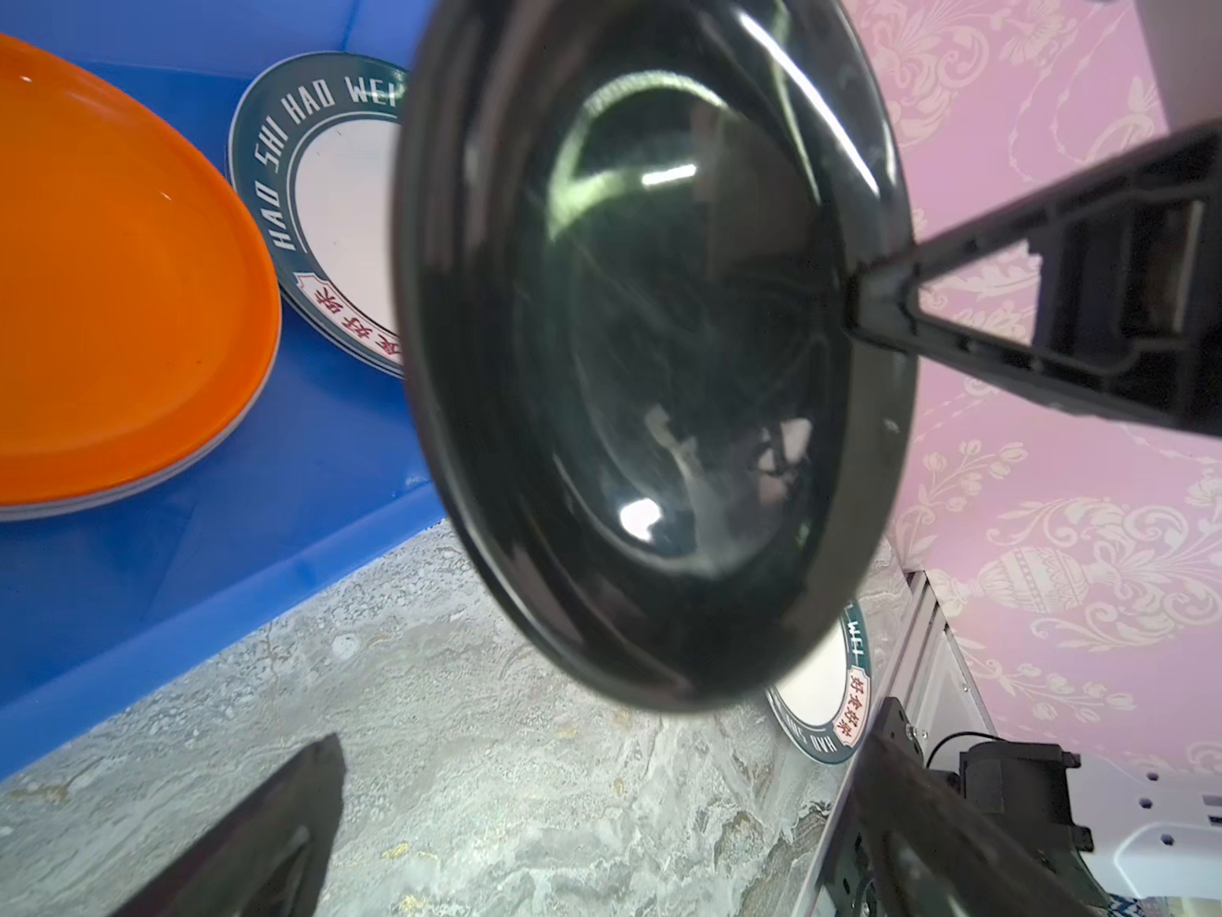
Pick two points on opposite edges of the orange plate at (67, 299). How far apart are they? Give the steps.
Actual size ≈ 14.8 cm
Edges: (65, 62), (65, 509)
Size in pixels = 509 − 62 = 447 px
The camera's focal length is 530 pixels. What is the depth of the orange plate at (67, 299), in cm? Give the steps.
Depth = focal length × actual size ÷ size in pixels = 530 × 14.8 ÷ 447 = 17.5 cm
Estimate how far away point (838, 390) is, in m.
0.16
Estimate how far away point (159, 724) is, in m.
0.19
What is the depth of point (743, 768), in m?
0.37
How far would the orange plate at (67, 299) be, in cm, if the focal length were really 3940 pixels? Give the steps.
Depth = focal length × actual size ÷ size in pixels = 3940 × 14.8 ÷ 447 = 130.5 cm
